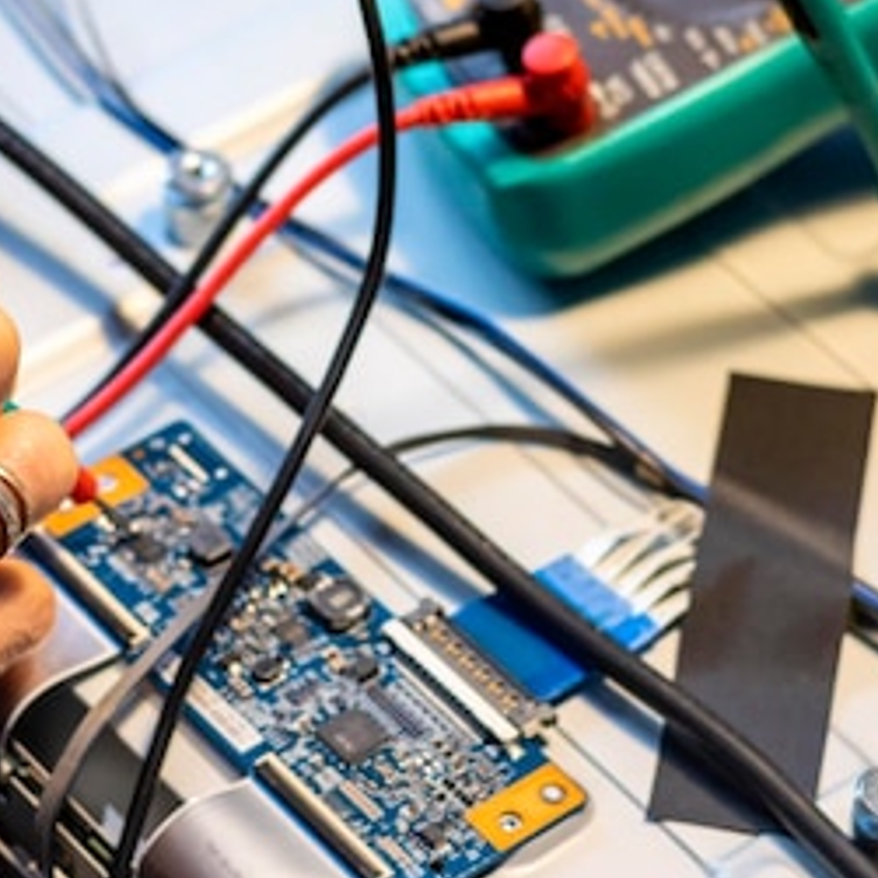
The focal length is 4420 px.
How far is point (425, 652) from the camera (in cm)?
77.4
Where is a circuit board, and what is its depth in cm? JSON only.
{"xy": [320, 683], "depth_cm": 77.1}
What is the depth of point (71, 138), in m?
0.876
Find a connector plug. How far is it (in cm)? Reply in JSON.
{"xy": [522, 92], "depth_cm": 81.8}
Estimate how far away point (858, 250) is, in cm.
84.9
